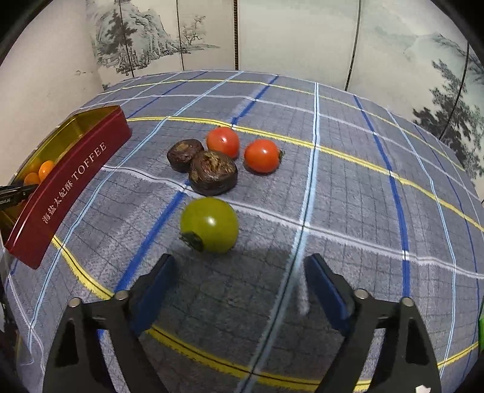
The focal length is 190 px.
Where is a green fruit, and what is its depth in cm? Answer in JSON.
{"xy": [209, 223], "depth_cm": 10.2}
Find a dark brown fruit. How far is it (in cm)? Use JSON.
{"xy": [180, 156], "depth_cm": 15.6}
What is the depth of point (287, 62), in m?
0.59
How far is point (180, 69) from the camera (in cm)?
91.7
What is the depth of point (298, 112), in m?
0.25
